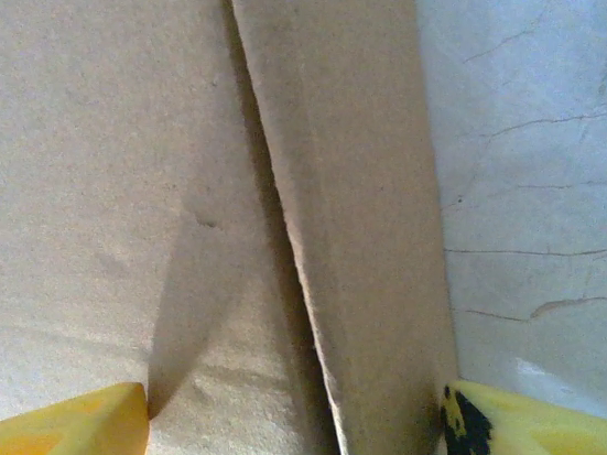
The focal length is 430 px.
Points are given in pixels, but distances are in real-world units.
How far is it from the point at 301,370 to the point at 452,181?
0.174 feet

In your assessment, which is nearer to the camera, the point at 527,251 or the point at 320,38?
the point at 320,38

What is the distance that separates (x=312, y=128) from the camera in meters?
0.07

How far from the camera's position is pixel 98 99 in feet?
0.28

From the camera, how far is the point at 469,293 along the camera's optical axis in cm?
10.3

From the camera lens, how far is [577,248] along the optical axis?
0.09 m

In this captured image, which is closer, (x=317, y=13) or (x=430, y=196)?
(x=317, y=13)

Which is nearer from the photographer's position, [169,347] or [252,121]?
[252,121]

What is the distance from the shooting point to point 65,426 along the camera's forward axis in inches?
2.72

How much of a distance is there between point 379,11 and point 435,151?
3.2 cm

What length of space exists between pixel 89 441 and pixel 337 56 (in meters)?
0.07

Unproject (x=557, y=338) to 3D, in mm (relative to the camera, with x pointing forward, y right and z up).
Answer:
(95, 55, -24)

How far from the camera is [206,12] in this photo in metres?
0.07

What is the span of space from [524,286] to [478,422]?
0.03m

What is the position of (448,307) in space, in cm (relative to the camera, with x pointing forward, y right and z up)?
(10.6, 3.6, -2.0)

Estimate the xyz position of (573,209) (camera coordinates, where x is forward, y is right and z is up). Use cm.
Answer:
(8.6, 5.3, 0.3)

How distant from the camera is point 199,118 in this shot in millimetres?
75

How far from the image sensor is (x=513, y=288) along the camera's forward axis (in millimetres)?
97

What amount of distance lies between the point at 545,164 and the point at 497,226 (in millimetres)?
16

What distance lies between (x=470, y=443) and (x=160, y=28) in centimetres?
9.3

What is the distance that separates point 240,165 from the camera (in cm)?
7.4
